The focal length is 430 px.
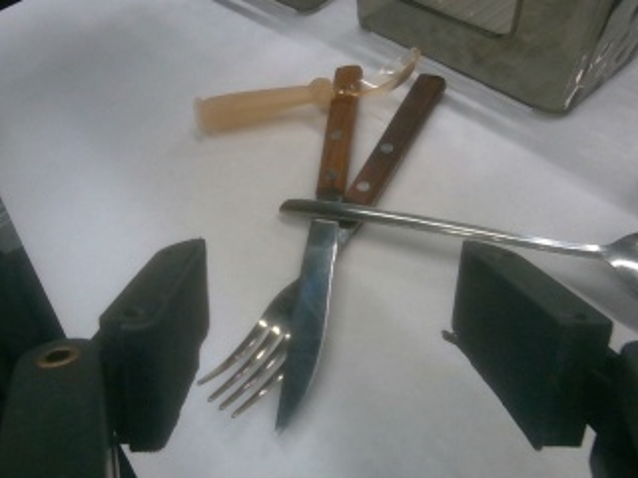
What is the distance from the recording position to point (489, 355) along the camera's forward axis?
0.294 feet

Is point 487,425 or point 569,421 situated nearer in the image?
point 569,421

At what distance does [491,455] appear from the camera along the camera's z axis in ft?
0.478

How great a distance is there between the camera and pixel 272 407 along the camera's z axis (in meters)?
0.163

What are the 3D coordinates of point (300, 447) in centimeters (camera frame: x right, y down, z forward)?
(-0.7, 7.4, 15.4)

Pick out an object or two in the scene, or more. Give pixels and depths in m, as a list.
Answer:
- knife [310, 309]: 0.174 m

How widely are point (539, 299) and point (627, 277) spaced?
0.114 meters

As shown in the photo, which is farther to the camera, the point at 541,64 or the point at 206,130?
the point at 206,130

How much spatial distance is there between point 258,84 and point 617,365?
25.6cm

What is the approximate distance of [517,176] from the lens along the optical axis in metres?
0.208

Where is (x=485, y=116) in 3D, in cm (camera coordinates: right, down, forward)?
(8.7, -6.4, 23.3)

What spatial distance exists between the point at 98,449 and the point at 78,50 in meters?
0.381

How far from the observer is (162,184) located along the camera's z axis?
0.239 m

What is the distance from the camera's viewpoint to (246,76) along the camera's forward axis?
0.285 metres

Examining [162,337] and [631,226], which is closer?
[162,337]

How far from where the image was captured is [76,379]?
5.8cm

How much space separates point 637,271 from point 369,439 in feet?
0.371

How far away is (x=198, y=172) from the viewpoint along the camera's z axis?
24.0cm
